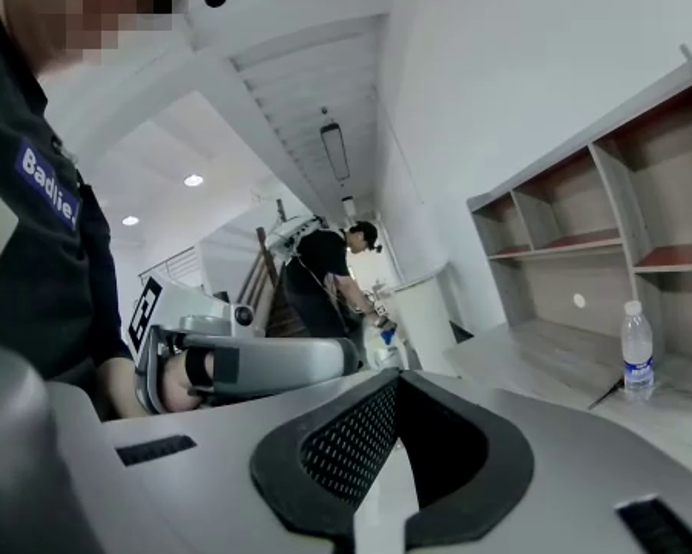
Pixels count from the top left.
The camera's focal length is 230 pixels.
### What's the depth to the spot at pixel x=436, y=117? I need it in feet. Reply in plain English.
The spot at pixel x=436, y=117 sits about 3.3 feet away.

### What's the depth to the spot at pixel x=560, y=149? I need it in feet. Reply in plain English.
The spot at pixel x=560, y=149 sits about 1.1 feet away.

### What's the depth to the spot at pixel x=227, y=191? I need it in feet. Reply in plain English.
The spot at pixel x=227, y=191 sits about 12.4 feet away.

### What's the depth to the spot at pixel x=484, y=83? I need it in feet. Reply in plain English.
The spot at pixel x=484, y=83 sits about 1.9 feet away.

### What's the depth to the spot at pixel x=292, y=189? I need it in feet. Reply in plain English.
The spot at pixel x=292, y=189 sits about 10.4 feet away.

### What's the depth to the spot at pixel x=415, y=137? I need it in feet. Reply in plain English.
The spot at pixel x=415, y=137 sits about 4.7 feet away.

